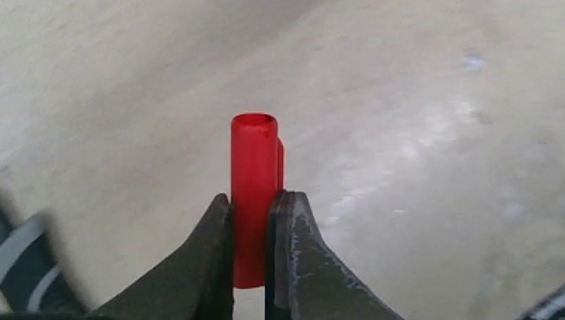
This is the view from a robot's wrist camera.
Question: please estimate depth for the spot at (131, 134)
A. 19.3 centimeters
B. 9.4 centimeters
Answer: A. 19.3 centimeters

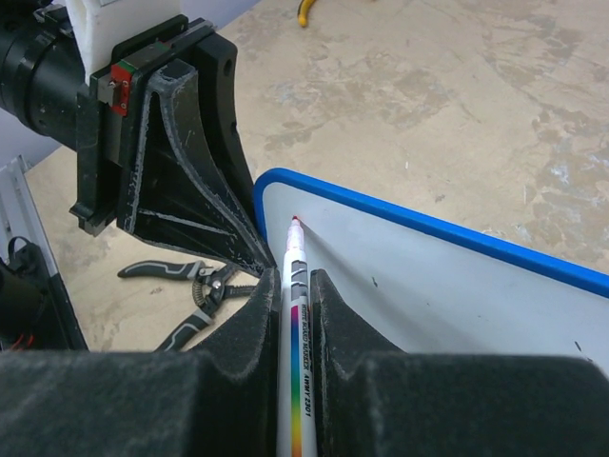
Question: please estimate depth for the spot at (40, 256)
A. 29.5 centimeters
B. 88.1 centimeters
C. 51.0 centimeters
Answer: C. 51.0 centimeters

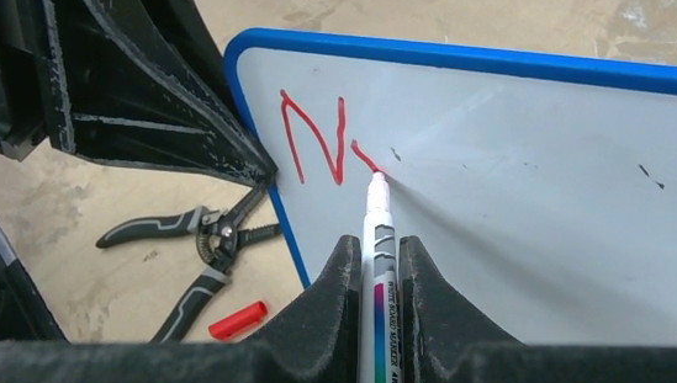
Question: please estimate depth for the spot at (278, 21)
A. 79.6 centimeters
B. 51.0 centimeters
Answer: B. 51.0 centimeters

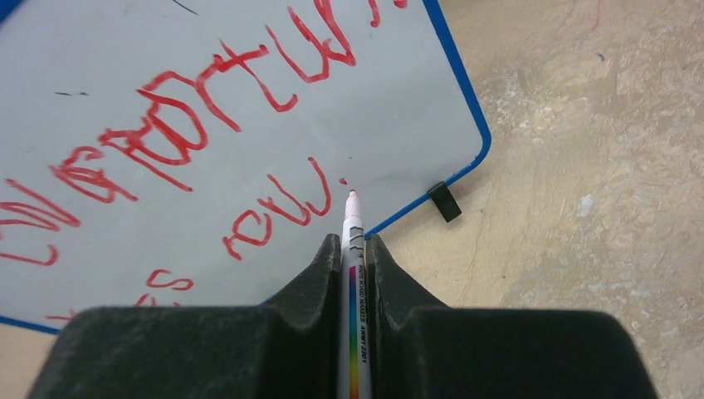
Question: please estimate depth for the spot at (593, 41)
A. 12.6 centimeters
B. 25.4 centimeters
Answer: B. 25.4 centimeters

